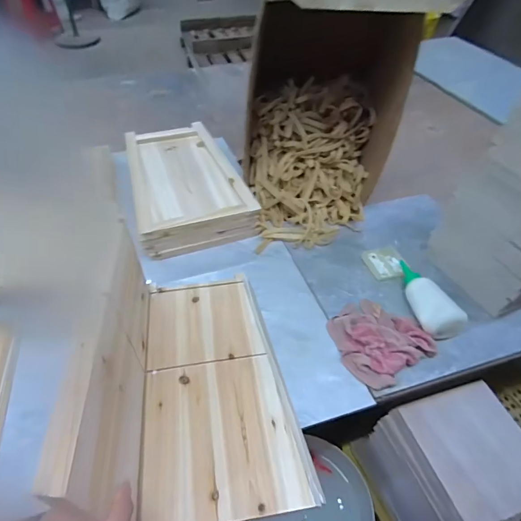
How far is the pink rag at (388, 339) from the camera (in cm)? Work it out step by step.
Edges: (340, 312), (394, 385)
Actual size ≈ 14.8 cm
Size in the image = √((394 - 340)² + (385 - 312)²) = 91 px
Focal length ≈ 360 px
Depth = focal length · actual size / size in the image = 360 · 14.8 / 91 = 58.5 cm
